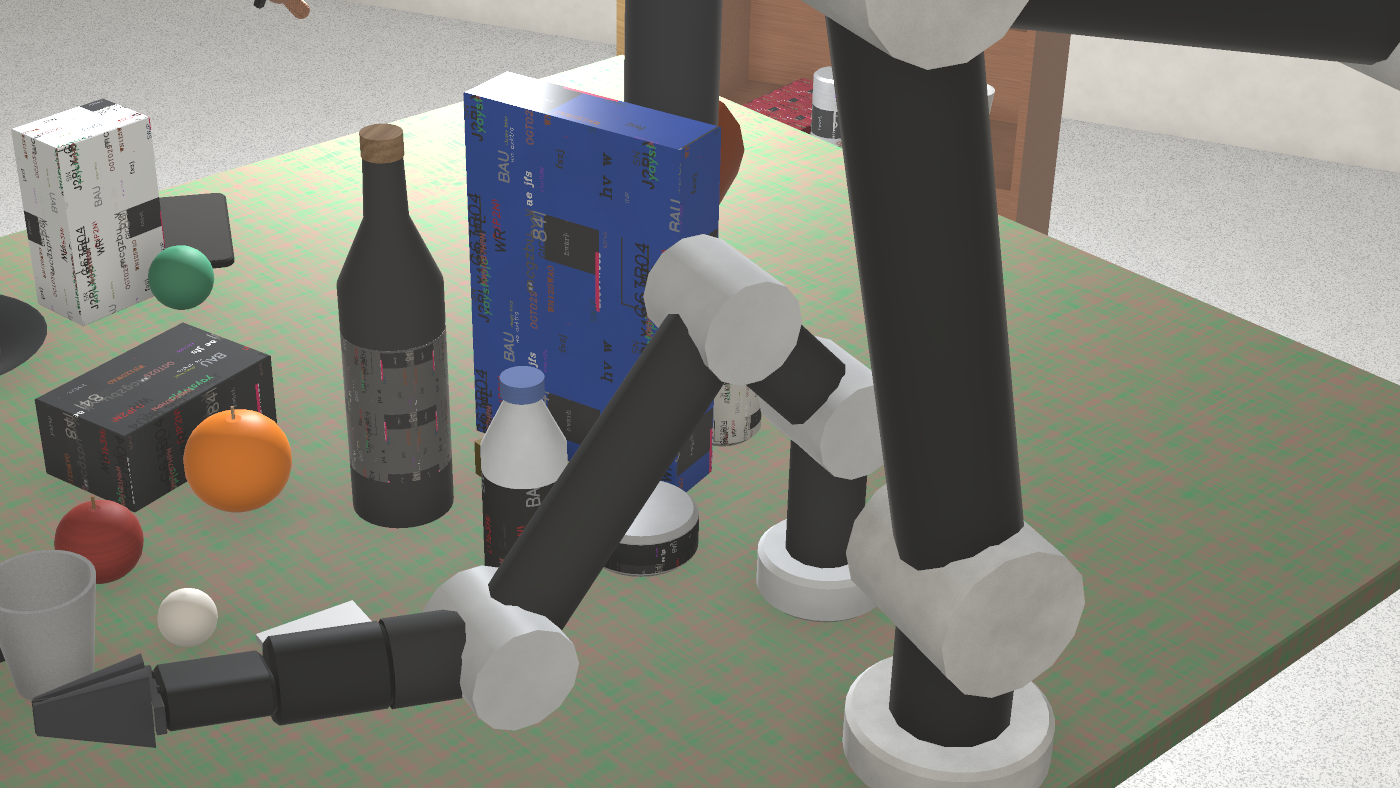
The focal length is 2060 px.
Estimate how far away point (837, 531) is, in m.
1.425
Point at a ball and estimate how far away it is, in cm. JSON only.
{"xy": [187, 617], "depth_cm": 138.0}
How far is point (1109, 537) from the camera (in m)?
1.543
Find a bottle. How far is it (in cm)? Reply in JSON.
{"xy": [394, 351], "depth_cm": 146.1}
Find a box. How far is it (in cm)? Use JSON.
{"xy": [147, 412], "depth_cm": 154.2}
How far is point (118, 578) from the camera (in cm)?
145.7
